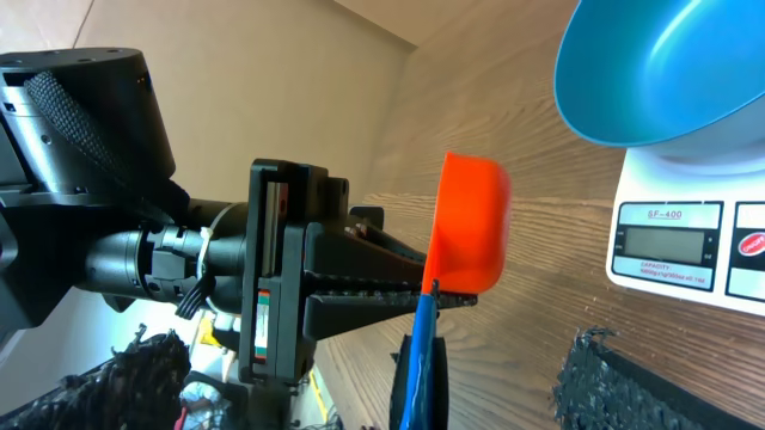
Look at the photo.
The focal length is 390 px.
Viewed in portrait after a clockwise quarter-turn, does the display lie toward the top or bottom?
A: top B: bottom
B
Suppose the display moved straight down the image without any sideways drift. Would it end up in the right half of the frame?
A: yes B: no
A
